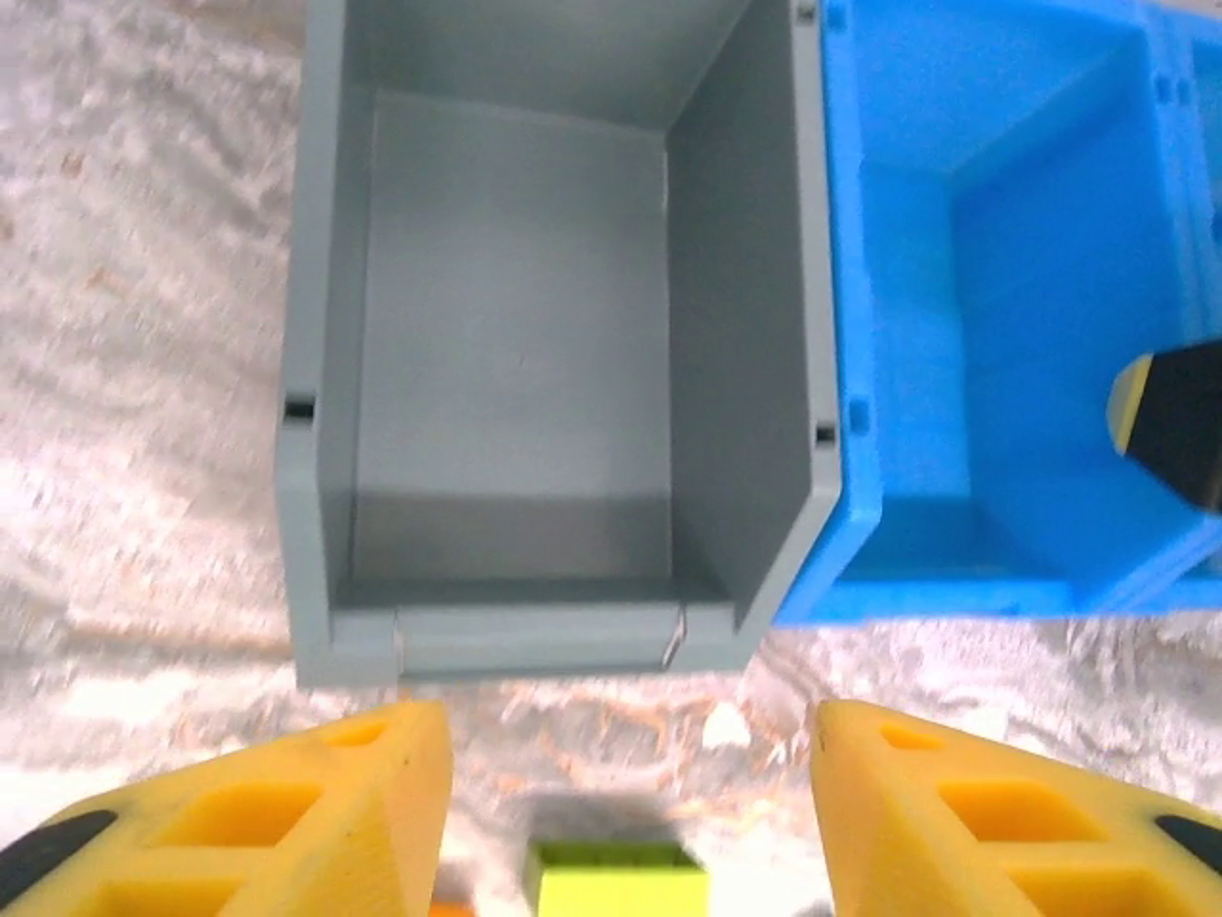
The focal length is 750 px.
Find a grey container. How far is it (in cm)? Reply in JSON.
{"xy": [554, 640], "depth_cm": 24.1}
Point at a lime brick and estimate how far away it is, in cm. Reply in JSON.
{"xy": [613, 883], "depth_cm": 26.4}
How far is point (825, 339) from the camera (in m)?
0.223
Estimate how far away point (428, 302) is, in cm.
30.4
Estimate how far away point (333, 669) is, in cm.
22.7
